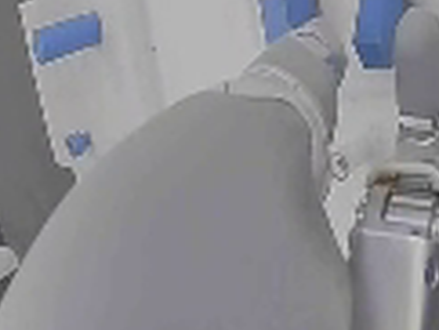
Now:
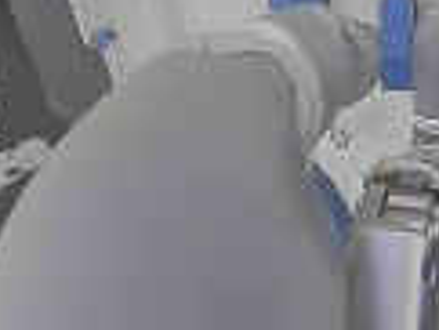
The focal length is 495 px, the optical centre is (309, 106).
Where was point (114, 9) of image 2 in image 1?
[92, 104]
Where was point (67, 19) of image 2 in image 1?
[37, 153]
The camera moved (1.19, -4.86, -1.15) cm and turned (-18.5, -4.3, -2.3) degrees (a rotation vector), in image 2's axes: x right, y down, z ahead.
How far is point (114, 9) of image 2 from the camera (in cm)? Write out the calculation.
Match in image 1: (92, 104)
Lens distortion: too large to triangulate
Depth ≈ 30.1 cm
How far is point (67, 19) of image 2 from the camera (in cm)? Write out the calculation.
Match in image 1: (37, 153)
Lens distortion: too large to triangulate
Depth ≈ 46.2 cm
